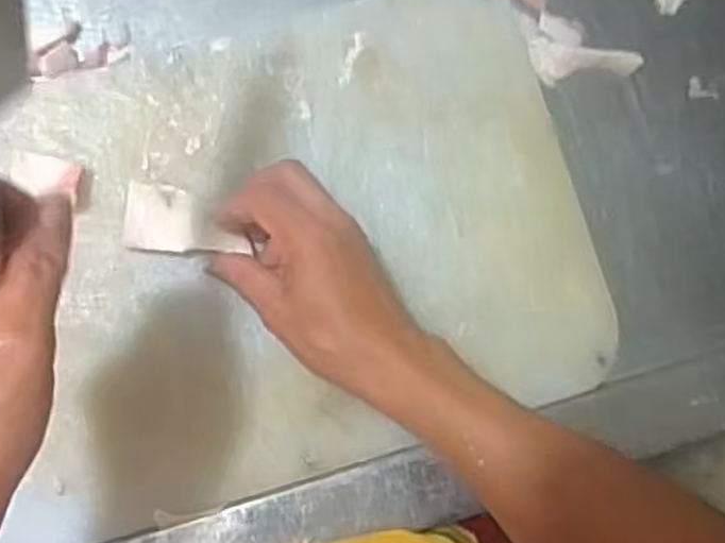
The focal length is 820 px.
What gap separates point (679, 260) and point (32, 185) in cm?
44.3

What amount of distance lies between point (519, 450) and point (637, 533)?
0.204 ft

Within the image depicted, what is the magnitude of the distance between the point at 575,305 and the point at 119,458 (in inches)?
12.33

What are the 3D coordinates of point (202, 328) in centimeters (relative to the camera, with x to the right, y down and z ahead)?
(-10.5, 3.6, 52.4)

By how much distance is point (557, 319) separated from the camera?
0.565 metres

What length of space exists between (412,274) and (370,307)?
0.349ft

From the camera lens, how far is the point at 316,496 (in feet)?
1.735

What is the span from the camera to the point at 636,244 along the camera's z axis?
0.606 meters

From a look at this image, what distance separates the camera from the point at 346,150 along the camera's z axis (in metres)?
0.550

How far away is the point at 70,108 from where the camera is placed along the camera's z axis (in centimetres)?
51.8

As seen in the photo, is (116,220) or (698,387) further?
(698,387)

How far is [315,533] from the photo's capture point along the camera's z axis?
0.525m

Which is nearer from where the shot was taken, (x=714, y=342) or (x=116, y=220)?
(x=116, y=220)

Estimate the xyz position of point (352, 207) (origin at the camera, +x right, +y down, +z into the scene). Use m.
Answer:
(-0.009, -0.043, 0.548)

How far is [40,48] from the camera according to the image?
1.702 ft

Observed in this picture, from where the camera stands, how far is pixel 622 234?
0.606m

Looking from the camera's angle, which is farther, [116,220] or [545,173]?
[545,173]

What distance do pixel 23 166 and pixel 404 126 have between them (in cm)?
25.0

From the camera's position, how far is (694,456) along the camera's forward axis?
1.499 meters

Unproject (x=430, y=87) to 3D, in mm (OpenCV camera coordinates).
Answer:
(43, -126, 563)

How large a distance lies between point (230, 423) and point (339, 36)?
0.876 ft
